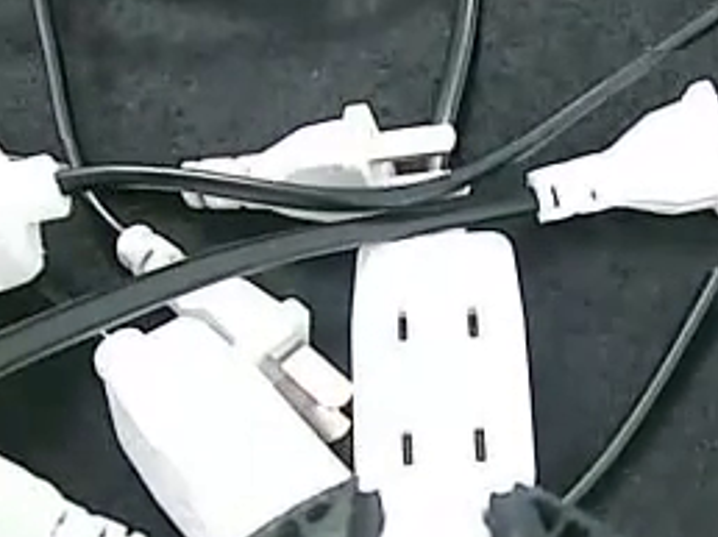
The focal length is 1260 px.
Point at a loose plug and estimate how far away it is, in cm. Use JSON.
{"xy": [644, 176], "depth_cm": 23.4}
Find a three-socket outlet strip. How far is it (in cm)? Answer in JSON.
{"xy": [441, 393], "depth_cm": 20.8}
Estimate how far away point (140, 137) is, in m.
0.24
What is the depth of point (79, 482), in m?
0.22
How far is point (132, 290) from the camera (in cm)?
20.9
